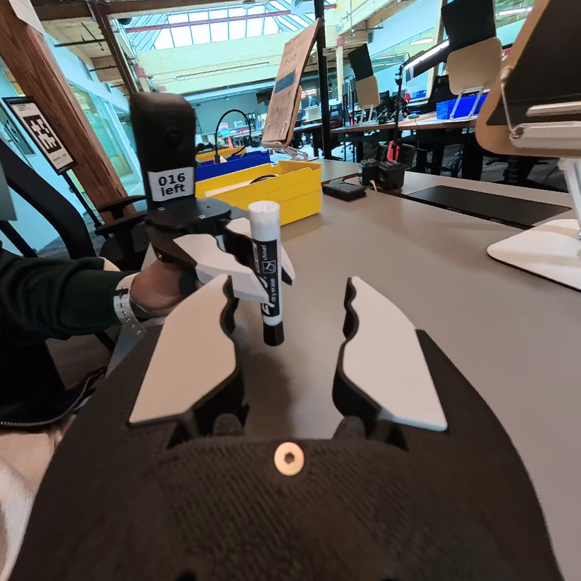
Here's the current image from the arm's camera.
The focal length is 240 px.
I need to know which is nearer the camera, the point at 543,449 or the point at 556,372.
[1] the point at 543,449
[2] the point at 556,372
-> 1
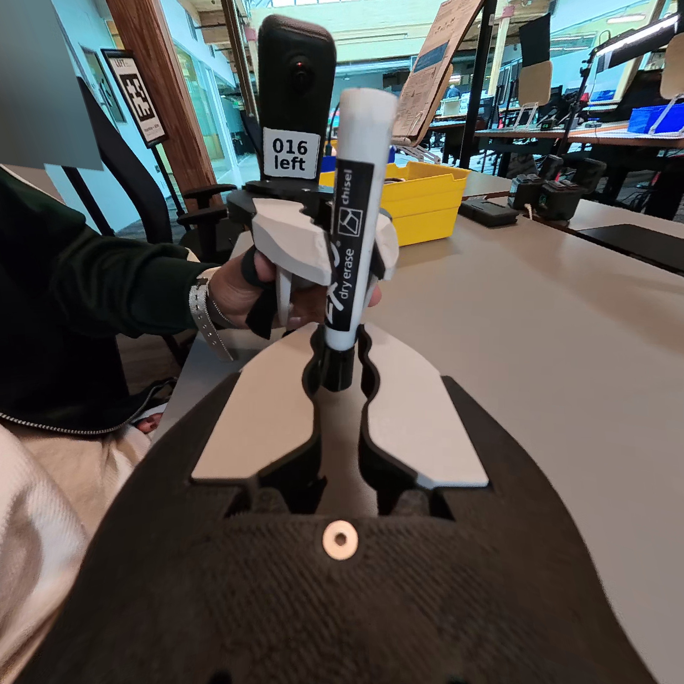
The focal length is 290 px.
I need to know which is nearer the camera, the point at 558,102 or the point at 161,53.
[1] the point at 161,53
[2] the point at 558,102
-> 1
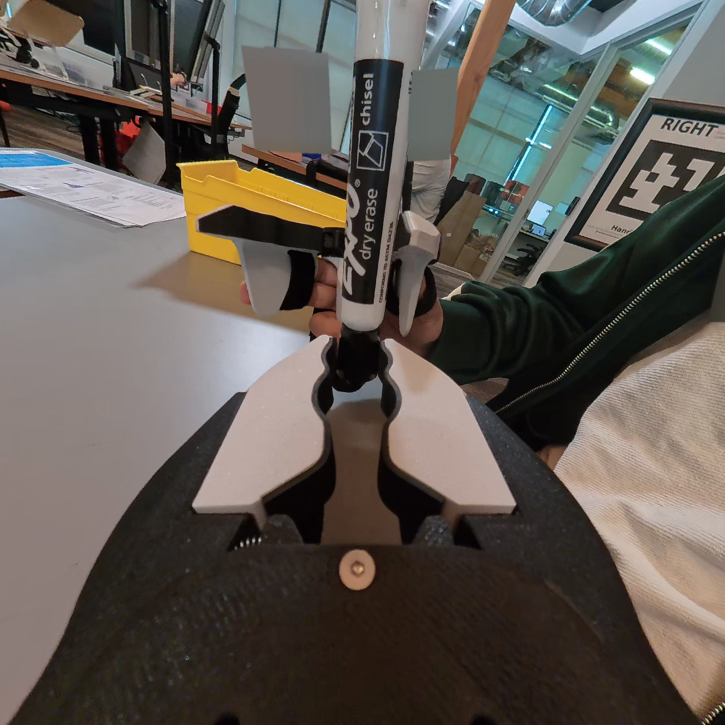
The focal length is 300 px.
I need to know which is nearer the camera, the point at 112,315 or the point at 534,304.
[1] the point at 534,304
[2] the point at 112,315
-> 2
